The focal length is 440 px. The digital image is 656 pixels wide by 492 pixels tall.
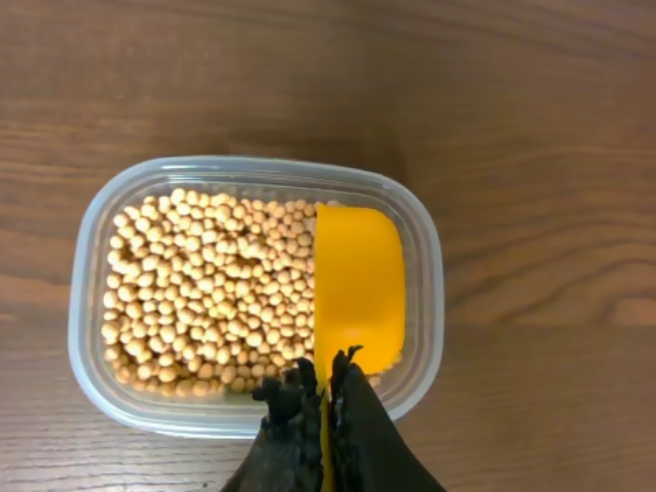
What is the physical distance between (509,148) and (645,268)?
128mm

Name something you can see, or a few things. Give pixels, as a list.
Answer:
- clear plastic tub (86,301)
- yellow scoop (358,289)

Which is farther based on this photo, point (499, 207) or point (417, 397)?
point (499, 207)

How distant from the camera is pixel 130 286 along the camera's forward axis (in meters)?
0.19

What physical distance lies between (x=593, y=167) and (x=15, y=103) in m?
0.38

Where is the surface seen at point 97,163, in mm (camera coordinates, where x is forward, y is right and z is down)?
(254, -135, -49)

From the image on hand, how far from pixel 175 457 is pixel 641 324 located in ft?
1.02

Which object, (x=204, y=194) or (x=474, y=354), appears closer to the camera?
(x=204, y=194)

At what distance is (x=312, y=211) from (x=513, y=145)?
168mm

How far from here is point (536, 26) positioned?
1.071 ft

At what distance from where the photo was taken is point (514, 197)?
30.3 cm

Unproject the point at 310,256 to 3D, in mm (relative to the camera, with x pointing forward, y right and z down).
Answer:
(223, -9, 5)

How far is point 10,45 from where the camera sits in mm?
254

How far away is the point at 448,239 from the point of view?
0.29 metres

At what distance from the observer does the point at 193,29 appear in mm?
277

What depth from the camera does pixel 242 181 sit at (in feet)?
0.67

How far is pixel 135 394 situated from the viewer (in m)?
0.18

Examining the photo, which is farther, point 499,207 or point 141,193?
point 499,207
